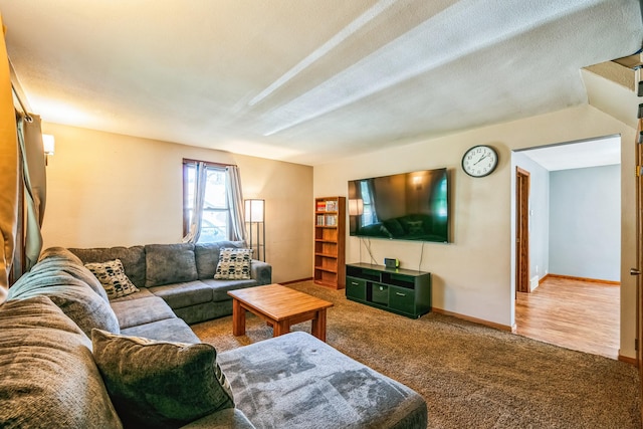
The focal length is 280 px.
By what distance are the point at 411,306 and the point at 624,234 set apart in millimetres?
2113

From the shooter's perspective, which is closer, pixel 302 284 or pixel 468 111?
pixel 468 111

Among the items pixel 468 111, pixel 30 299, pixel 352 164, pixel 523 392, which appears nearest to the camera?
pixel 30 299

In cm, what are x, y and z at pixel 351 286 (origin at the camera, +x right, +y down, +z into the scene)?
(46, 111, 429)

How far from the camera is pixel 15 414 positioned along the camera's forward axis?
53cm

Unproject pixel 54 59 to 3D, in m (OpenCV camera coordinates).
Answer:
(-1.84, -1.07, 1.92)

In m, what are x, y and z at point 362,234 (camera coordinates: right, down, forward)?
(0.67, 0.33, 4.59)

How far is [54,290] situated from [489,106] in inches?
140

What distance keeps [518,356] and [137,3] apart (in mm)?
3788

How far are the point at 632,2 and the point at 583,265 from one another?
588 cm

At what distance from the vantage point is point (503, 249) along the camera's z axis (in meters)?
3.16

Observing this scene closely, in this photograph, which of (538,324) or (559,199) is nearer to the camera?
(538,324)

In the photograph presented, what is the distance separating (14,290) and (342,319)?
286 cm

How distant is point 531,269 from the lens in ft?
16.3

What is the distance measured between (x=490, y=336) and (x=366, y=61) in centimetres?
298

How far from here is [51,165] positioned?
3.21 m

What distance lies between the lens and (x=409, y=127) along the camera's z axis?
10.8ft

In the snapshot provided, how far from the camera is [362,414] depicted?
3.77 feet

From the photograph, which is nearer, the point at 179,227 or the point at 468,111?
the point at 468,111

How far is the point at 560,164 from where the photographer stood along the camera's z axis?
5211 millimetres

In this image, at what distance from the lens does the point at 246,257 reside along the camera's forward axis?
388cm

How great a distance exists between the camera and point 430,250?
3.83 meters

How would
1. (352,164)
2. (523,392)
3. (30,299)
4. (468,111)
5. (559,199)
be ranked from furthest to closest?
(559,199), (352,164), (468,111), (523,392), (30,299)
